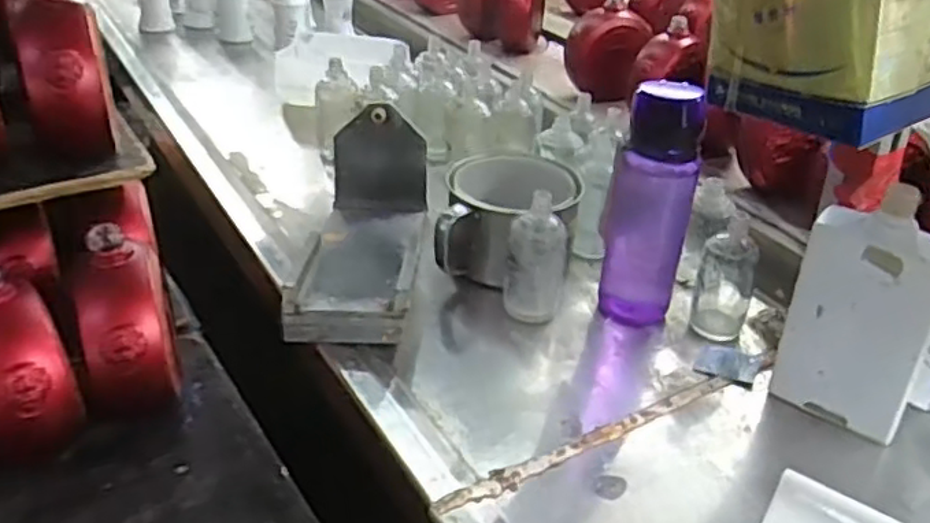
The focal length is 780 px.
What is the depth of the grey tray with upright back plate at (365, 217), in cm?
75.6
